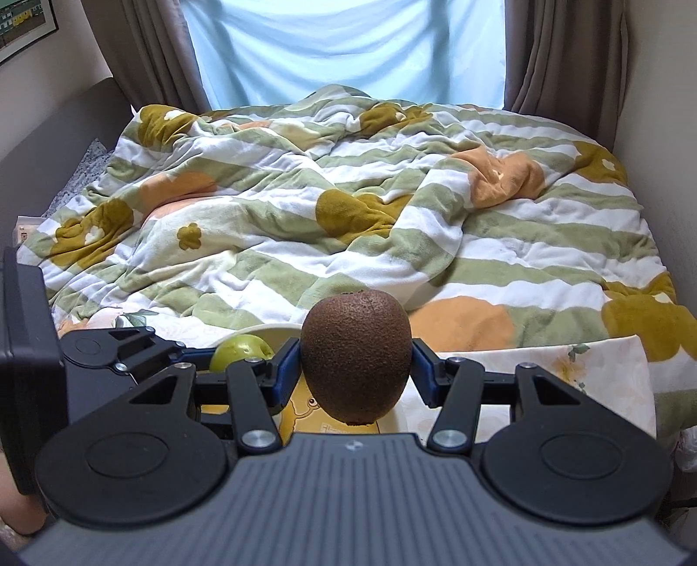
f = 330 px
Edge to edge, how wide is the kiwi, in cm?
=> Approximately 4.1 cm
